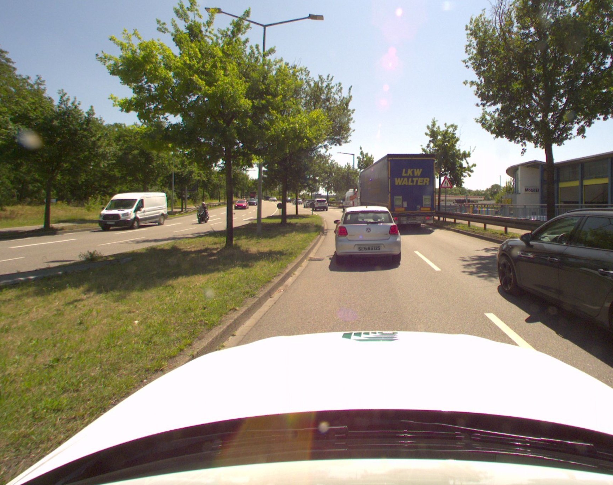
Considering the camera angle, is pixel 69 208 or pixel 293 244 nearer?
pixel 293 244

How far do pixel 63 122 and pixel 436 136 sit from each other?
74.0 ft

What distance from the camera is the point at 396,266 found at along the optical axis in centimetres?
805

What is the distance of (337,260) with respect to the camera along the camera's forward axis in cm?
853

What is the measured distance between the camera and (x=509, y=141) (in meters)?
10.9

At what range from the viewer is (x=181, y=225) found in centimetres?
2838

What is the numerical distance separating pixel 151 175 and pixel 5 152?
13204mm

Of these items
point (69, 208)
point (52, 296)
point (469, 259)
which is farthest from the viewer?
point (69, 208)

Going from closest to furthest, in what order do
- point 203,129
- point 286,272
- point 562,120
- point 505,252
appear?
point 505,252 < point 286,272 < point 203,129 < point 562,120

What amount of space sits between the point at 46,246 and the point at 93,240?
6.07ft

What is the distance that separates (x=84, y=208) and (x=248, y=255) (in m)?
39.9

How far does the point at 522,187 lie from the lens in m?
30.8

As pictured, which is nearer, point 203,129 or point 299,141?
point 203,129

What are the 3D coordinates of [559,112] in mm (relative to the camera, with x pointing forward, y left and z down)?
(8486, -7357, -3681)

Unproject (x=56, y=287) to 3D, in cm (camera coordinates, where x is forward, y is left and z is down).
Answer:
(698, 424, 72)

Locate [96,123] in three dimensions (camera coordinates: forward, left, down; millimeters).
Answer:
(23622, 12985, -7529)

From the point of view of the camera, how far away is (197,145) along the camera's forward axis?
965cm

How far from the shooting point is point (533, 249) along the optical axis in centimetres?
436

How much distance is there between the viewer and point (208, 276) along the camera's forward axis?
282 inches

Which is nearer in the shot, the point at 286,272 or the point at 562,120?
the point at 286,272

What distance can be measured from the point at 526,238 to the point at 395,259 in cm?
400

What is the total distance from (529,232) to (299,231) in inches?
482

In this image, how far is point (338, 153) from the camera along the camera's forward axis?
51.9 m
